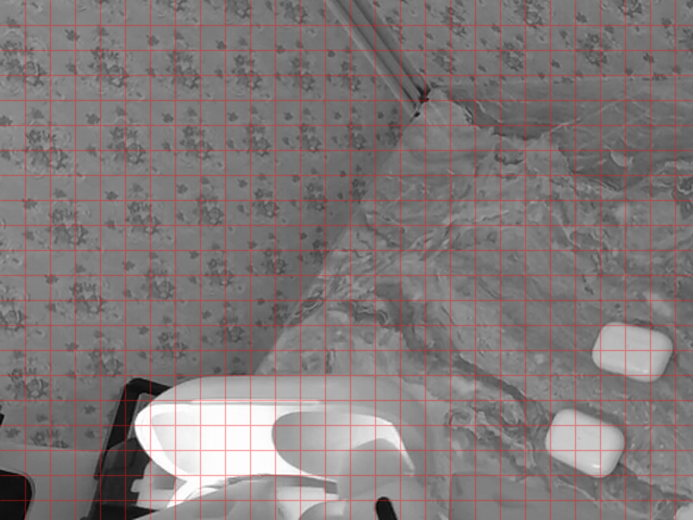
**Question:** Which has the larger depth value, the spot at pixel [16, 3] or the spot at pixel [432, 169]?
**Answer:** Given the spot at pixel [16, 3] and the spot at pixel [432, 169], the farther one from the lens is the spot at pixel [432, 169].

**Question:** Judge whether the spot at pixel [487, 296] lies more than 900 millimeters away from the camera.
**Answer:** no

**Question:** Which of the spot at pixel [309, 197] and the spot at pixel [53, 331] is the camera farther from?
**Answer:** Comparing the spot at pixel [53, 331] and the spot at pixel [309, 197], the more distant object is the spot at pixel [309, 197].

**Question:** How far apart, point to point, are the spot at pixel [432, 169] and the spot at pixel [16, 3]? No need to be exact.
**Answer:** The distance of the spot at pixel [432, 169] from the spot at pixel [16, 3] is about 504 millimeters.

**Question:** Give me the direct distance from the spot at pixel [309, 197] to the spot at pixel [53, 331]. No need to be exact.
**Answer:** In the real scene, the spot at pixel [309, 197] and the spot at pixel [53, 331] are separated by 386 millimeters, point to point.

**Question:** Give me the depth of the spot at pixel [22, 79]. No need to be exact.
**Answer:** In this image, the depth of the spot at pixel [22, 79] is roughly 597 millimeters.

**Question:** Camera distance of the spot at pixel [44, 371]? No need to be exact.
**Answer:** The distance between the camera and the spot at pixel [44, 371] comes out to 659 millimeters.

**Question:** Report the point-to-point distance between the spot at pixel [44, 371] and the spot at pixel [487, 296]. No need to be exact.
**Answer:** Measured in 3D, the distance from the spot at pixel [44, 371] to the spot at pixel [487, 296] is 510 millimeters.

